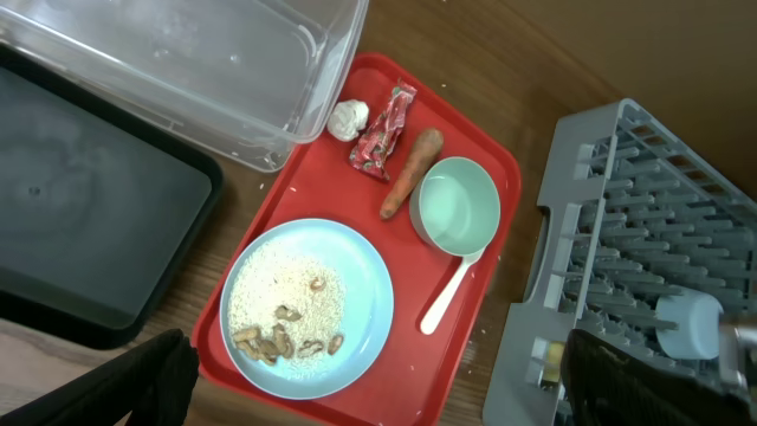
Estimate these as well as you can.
Query: Give your best guess for how wide the pale blue plate at pixel (316, 237) is. Measure in cm.
Result: 18.3
Query: Camera-to-pale blue plate at pixel (316, 237) range? Measure in cm.
Result: 41.7
